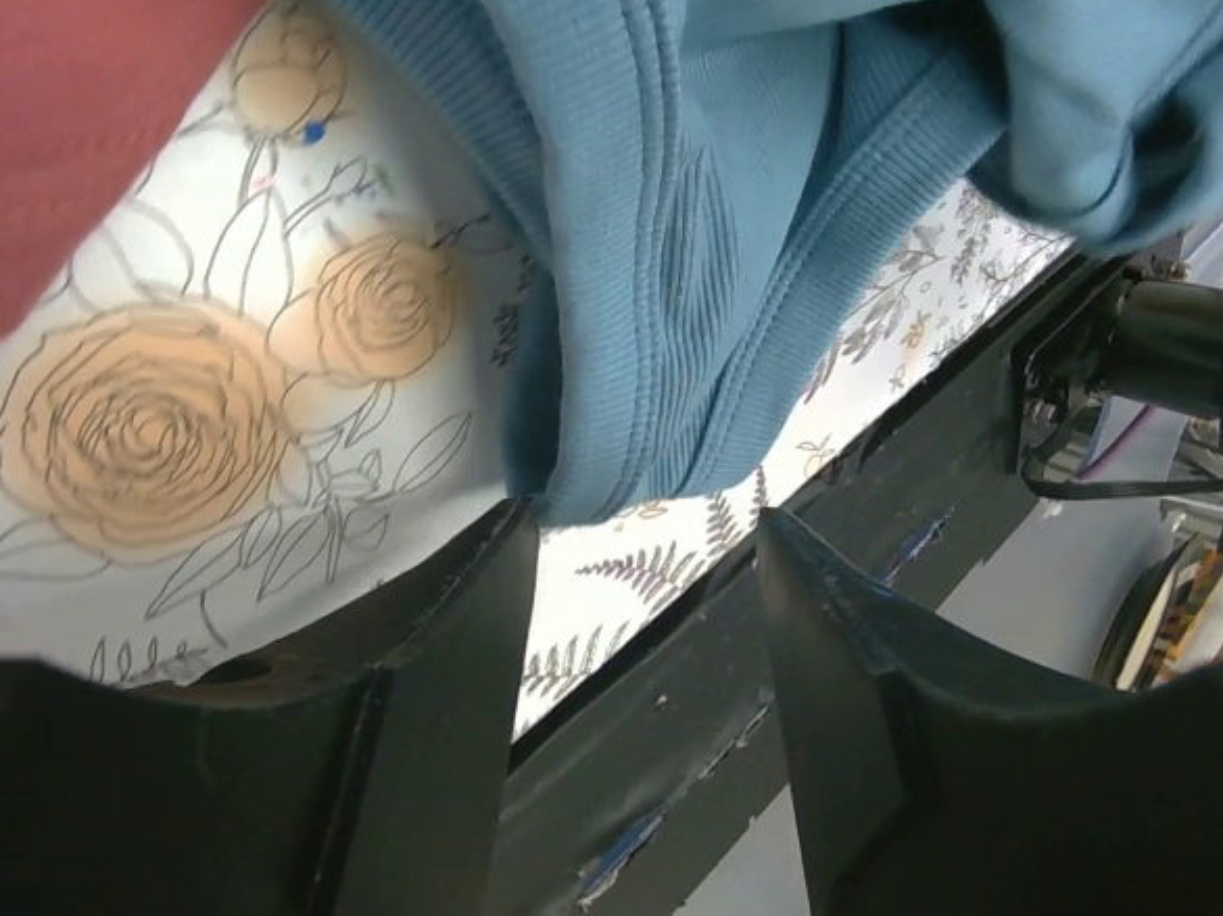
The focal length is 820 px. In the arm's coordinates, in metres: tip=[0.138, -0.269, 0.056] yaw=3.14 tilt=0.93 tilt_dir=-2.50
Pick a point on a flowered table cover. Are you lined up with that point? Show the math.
Flowered table cover: pixel (257, 374)
Where the gripper would land if lowered vertically: (606, 504)
Gap right in the picture ≈ -0.049 m
Gap up in the picture ≈ 0.031 m
Picture right, in the arm's axes = (cos(yaw), sin(yaw)) = (cos(3.14), sin(3.14)) = (-1.000, 0.002)
Picture up, in the arm's axes = (-sin(yaw), cos(yaw)) = (-0.002, -1.000)
Move = gap right · picture right + gap up · picture up = -0.049 · (-1.000, 0.002) + 0.031 · (-0.002, -1.000) = (0.049, -0.031) m
New position = tip + move = (0.138, -0.269) + (0.049, -0.031) = (0.187, -0.300) m
Length of the move = √(0.049² + (-0.031)²) = 0.058 m
Lined up (within 0.02 m)? 0.058 ≥ 0.02, so no
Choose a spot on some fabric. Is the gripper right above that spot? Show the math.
Fabric: pixel (122, 9)
Where the gripper would land if lowered vertically: (606, 504)
Gap right in the picture ≈ -0.059 m
Gap up in the picture ≈ 0.083 m
Picture right, in the arm's axes = (cos(yaw), sin(yaw)) = (cos(3.14), sin(3.14)) = (-1.000, 0.002)
Picture up, in the arm's axes = (-sin(yaw), cos(yaw)) = (-0.002, -1.000)
Move = gap right · picture right + gap up · picture up = -0.059 · (-1.000, 0.002) + 0.083 · (-0.002, -1.000) = (0.059, -0.083) m
New position = tip + move = (0.138, -0.269) + (0.059, -0.083) = (0.197, -0.352) m
Length of the move = √(0.059² + (-0.083)²) = 0.102 m
Lined up (within 0.02 m)? 0.102 ≥ 0.02, so no
